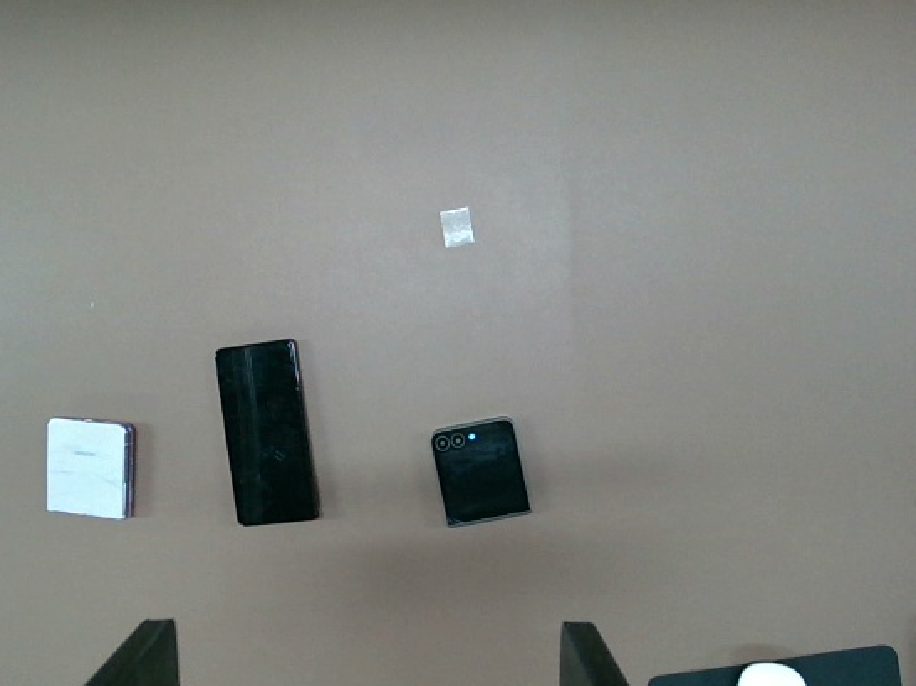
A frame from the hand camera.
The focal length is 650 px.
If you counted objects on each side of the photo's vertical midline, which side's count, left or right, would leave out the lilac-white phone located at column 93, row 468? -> right
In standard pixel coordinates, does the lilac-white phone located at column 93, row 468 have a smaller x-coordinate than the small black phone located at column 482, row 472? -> yes
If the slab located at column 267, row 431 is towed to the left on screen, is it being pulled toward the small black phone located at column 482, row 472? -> no
